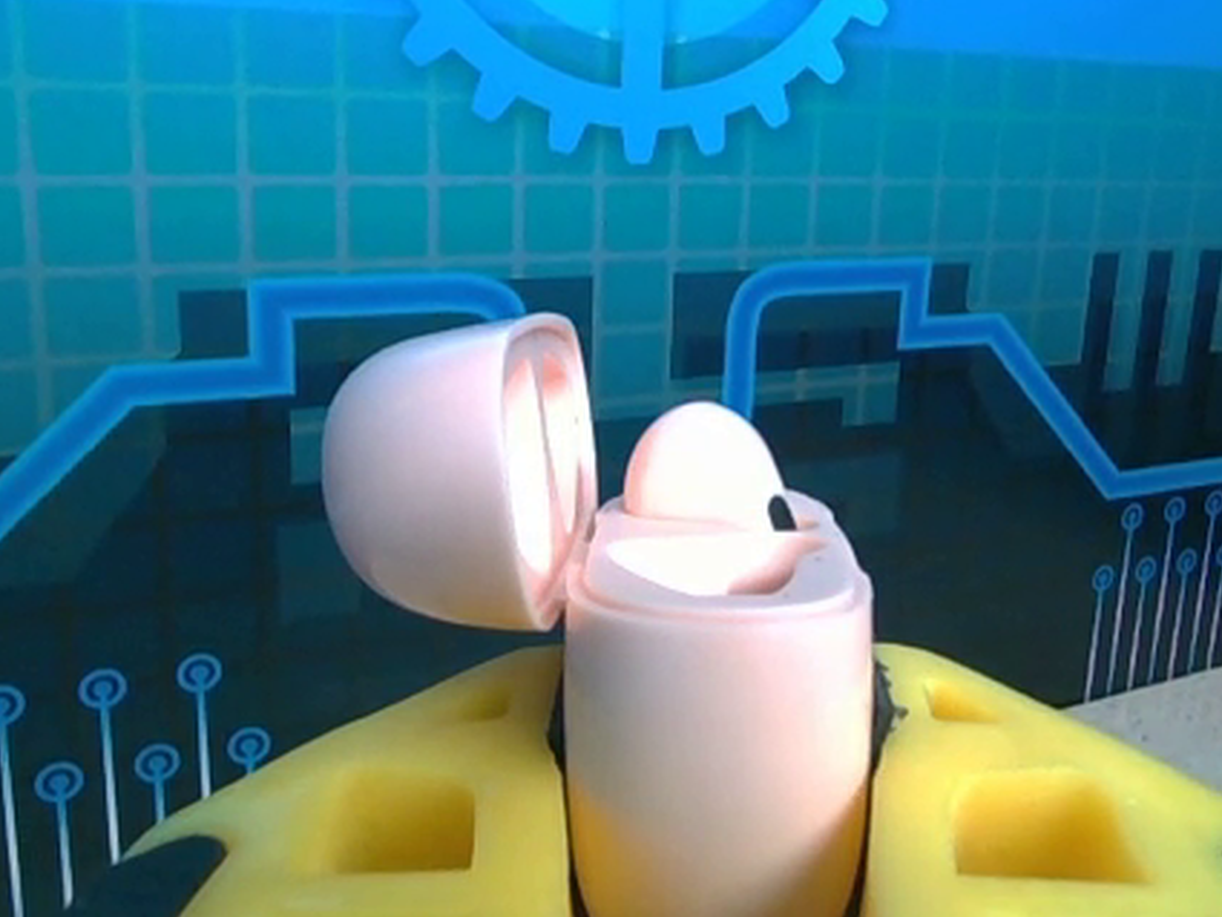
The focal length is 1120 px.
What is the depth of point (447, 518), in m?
0.073
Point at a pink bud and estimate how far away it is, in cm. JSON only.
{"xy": [705, 475], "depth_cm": 8.6}
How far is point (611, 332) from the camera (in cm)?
52.7
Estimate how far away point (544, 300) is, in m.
0.510
